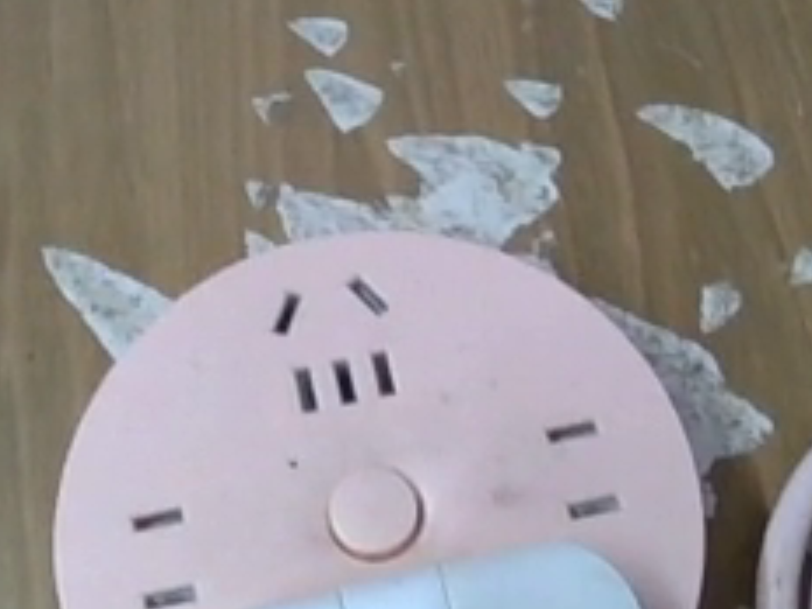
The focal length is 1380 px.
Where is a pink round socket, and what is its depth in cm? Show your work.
Location: (344, 372)
Opposite edges: (57, 560), (673, 411)
Size in the image = √((673 − 57)² + (560 − 411)²) = 634 px
Physical size ≈ 9.8 cm
Depth = focal length × physical size ÷ size in the image = 1380 × 9.8 ÷ 634 = 21.3 cm
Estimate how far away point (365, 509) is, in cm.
20.9
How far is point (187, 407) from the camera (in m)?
0.220
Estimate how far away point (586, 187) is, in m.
0.265
